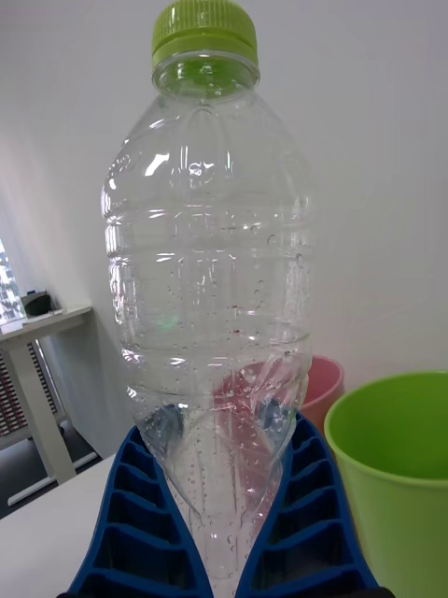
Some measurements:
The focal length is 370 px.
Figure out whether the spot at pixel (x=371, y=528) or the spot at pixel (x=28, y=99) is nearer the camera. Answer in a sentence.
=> Looking at the spot at pixel (x=28, y=99) and the spot at pixel (x=371, y=528), what sits nearer the lens is the spot at pixel (x=371, y=528).
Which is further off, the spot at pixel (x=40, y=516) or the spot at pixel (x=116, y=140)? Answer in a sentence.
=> Between the spot at pixel (x=40, y=516) and the spot at pixel (x=116, y=140), the more distant from the lens is the spot at pixel (x=116, y=140).
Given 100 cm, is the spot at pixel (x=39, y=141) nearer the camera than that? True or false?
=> False
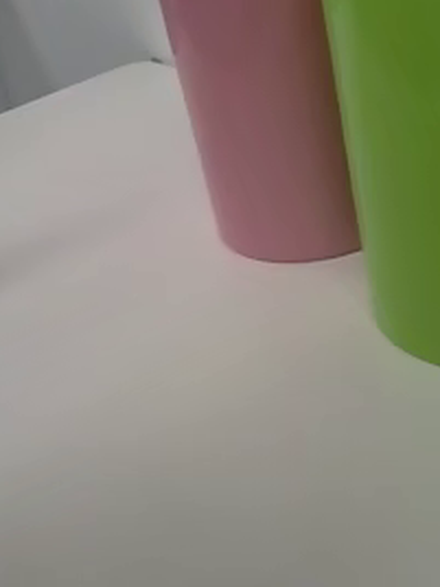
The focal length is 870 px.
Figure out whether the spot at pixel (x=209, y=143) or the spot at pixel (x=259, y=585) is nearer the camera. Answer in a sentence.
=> Looking at the spot at pixel (x=259, y=585) and the spot at pixel (x=209, y=143), what sits nearer the lens is the spot at pixel (x=259, y=585).
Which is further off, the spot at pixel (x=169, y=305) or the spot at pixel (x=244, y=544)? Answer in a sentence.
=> Between the spot at pixel (x=169, y=305) and the spot at pixel (x=244, y=544), the more distant from the lens is the spot at pixel (x=169, y=305).
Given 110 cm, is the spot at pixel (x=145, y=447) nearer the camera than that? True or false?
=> True
